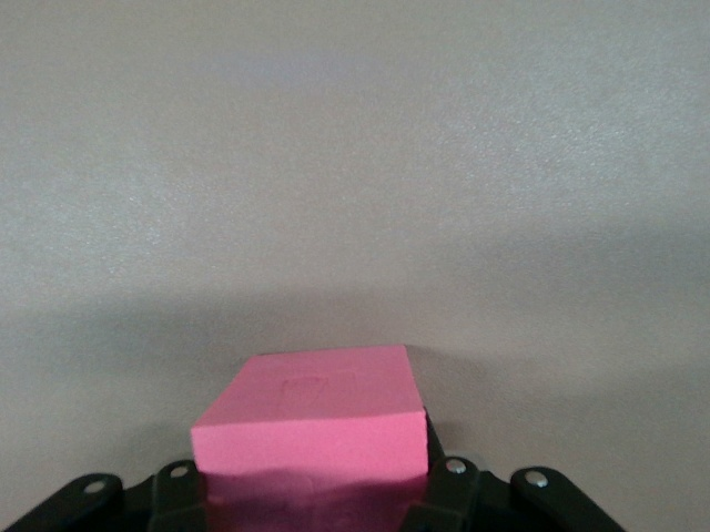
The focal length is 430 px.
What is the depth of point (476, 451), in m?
0.164
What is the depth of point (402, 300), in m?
0.162
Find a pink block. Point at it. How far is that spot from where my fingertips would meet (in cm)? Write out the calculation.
Where the fingertips would meet: pixel (329, 423), depth ~ 16.4 cm
Pink block: pixel (312, 443), depth ~ 10.3 cm
Ahead = object depth - fingertip depth = 10.3 - 16.4 = -6.1 cm
Right of the fingertips ~ 0.0 cm
Down from the fingertips ~ -1.7 cm
Straight-line distance = sqrt(ahead**2 + right**2 + down**2) = sqrt((-6.1)**2 + 0.0**2 + (-1.7)**2) = 6.3 cm
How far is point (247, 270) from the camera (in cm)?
16.4
